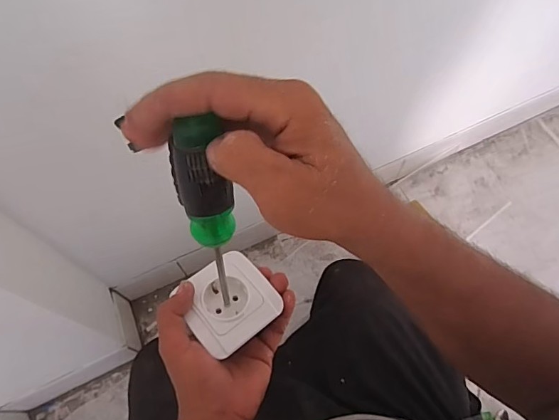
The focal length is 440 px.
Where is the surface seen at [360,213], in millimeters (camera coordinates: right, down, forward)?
(41, 2, 221)

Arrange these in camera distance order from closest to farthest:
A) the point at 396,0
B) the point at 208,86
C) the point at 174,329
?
1. the point at 208,86
2. the point at 174,329
3. the point at 396,0

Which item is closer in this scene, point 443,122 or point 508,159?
point 443,122

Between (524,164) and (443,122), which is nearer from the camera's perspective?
(443,122)

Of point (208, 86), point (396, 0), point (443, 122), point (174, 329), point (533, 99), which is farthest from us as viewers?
point (533, 99)

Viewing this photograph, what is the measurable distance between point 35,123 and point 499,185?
0.899 m

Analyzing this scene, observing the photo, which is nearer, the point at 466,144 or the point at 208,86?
the point at 208,86

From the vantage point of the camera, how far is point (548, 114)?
1.070 m

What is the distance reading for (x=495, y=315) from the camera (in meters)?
0.267

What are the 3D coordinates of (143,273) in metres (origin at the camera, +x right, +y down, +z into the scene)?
(-0.250, 0.116, 0.810)

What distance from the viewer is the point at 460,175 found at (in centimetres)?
98.4

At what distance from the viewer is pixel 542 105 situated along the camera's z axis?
1032 millimetres

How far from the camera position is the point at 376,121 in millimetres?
858

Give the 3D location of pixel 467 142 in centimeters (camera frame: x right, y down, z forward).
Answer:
(43.4, -15.5, 100.2)

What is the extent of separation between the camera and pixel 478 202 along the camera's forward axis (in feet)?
3.130

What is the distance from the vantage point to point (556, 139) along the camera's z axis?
1031 mm

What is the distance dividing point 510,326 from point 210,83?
0.747 ft

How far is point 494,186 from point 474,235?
0.435 feet

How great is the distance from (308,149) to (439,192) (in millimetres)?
841

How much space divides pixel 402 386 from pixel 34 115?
0.601 metres

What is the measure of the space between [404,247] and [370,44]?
0.650 meters

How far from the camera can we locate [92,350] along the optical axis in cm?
66.4

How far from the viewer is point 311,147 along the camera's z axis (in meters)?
0.204
